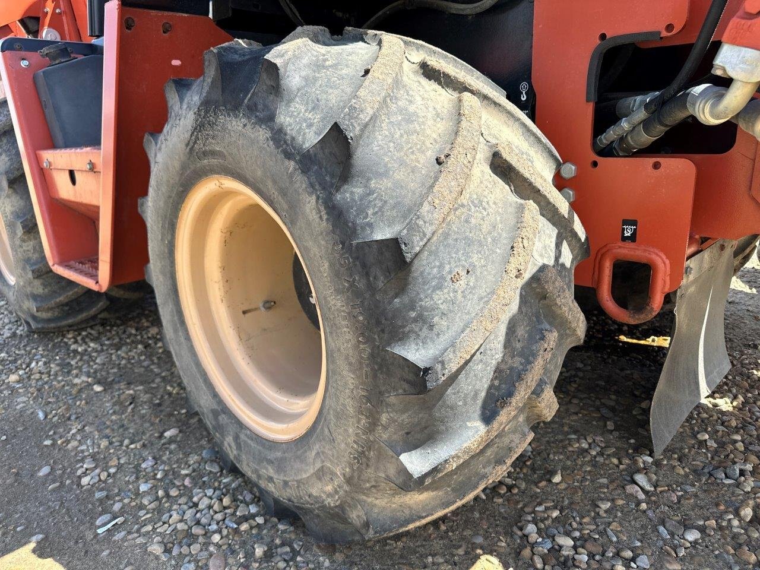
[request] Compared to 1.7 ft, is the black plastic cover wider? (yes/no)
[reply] No
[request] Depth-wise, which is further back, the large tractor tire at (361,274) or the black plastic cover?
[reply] The black plastic cover
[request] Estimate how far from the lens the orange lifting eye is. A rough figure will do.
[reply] ~6 ft
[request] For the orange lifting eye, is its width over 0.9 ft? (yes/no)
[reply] No
